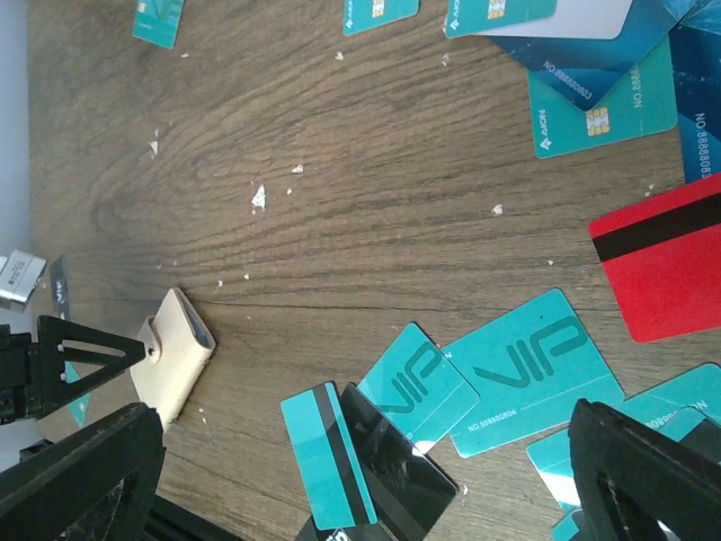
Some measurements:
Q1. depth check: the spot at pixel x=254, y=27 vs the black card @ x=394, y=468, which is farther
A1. spot at pixel x=254, y=27

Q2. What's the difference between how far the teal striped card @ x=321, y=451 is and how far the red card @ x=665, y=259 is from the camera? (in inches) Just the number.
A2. 4.4

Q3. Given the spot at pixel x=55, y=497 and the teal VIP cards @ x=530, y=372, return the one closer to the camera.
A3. spot at pixel x=55, y=497

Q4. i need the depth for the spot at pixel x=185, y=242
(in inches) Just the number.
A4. 14.9

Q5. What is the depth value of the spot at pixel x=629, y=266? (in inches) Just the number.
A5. 7.1

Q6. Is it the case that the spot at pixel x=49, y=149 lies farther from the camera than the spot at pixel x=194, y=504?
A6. Yes.

